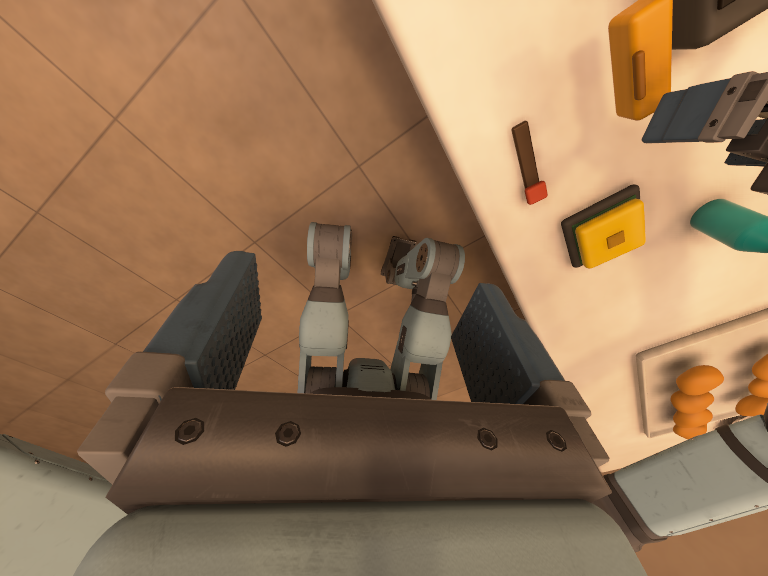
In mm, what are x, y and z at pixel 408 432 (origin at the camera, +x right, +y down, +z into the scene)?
(5, 31, 61)

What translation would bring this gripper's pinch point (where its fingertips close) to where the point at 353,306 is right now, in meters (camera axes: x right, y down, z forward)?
(-0.166, 0.099, 1.477)

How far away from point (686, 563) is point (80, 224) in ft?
18.854

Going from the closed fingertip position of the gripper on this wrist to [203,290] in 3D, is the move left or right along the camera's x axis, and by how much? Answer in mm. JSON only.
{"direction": "left", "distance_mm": 50}

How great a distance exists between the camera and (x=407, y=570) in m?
0.044

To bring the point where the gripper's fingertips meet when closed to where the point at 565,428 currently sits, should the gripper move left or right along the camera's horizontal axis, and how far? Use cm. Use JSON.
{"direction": "right", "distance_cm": 5.2}

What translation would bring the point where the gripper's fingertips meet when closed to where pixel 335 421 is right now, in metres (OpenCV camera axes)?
(-0.003, 0.022, -0.071)

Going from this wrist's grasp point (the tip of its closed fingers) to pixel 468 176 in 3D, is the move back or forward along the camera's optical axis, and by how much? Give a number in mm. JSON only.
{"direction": "forward", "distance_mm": 269}

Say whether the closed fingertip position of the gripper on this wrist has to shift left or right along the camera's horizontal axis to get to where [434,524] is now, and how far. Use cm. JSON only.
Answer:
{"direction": "right", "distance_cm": 1.6}

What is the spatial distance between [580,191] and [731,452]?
1.306 feet

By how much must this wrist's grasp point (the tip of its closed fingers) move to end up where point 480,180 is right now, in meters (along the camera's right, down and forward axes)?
(0.145, -0.159, 0.273)

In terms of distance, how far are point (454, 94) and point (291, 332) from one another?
160.1cm

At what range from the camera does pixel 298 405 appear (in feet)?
0.200

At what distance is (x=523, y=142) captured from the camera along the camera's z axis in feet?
1.206

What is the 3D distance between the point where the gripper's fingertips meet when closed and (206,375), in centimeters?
7.0

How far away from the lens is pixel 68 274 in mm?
1362

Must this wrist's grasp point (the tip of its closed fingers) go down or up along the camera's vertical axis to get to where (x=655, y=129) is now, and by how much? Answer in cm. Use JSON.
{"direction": "up", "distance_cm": 14.5}

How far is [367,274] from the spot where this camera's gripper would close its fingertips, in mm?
1343

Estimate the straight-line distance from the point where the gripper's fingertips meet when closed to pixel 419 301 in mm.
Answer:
765

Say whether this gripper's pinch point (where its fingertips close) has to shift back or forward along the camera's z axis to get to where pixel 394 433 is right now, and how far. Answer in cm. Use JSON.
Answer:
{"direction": "back", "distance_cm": 7.1}
